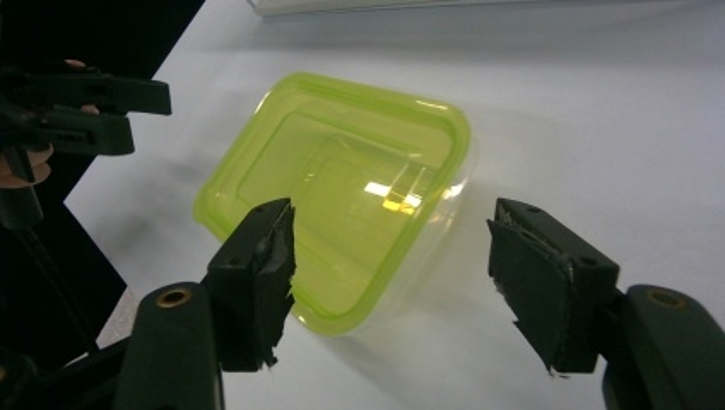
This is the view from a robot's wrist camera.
Which of the spot at x=178, y=255 and the spot at x=229, y=279 is at the greater distance from the camera?
The spot at x=178, y=255
the camera and the spot at x=477, y=21 less than 10 cm apart? True or false?
False
how far is it the spot at x=477, y=21 to the spot at x=137, y=40
Give it in centimeters.
About 99 cm
What's the depth of the spot at x=41, y=149 in this frame? Give it in centimeters.
About 22 cm
Say whether the spot at x=137, y=40 sits closer to the lens than the spot at x=229, y=128 does. True or false?
False
Find the distance between the spot at x=488, y=101 and the camera. Give it in centimeters.
About 21 cm
